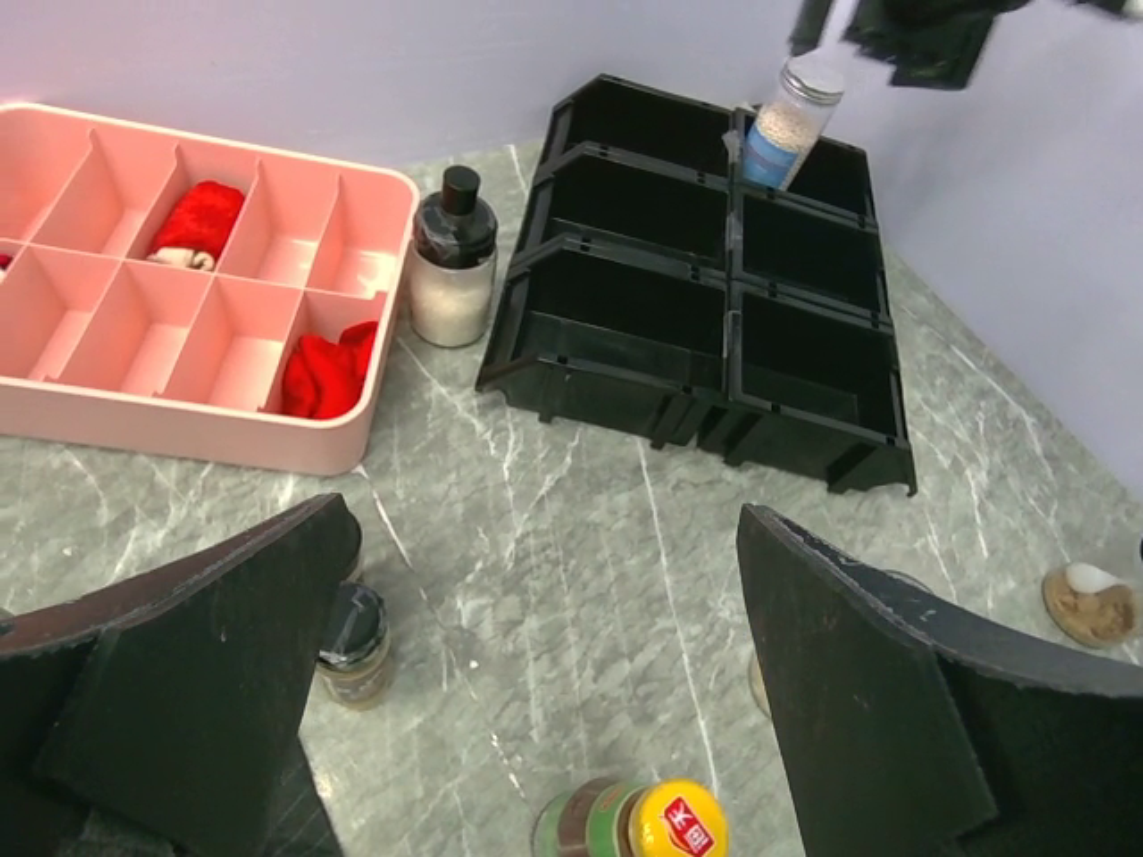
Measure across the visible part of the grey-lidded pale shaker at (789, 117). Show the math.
Physical span ≈ 5.8 cm
Edges: (764, 104), (821, 135)
Span in pixels = √((821 - 764)² + (135 - 104)²) = 65 px
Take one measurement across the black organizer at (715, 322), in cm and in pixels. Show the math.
Physical span ≈ 31.6 cm
Edges: (519, 233), (891, 325)
Span in pixels = √((891 - 519)² + (325 - 233)²) = 383 px
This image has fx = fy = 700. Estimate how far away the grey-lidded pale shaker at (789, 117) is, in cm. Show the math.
Depth = focal length × physical span / span in pixels = 700 × 5.8 / 65 = 62.5 cm
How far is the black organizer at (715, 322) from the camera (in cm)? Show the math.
Depth = focal length × physical span / span in pixels = 700 × 31.6 / 383 = 57.8 cm
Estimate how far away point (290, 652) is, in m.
0.119
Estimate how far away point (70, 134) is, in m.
0.507
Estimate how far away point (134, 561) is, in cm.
42.8
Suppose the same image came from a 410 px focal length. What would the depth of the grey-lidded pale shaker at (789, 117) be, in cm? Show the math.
Depth = focal length × physical span / span in pixels = 410 × 5.8 / 65 = 36.6 cm
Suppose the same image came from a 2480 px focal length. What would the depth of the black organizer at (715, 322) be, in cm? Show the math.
Depth = focal length × physical span / span in pixels = 2480 × 31.6 / 383 = 204.6 cm
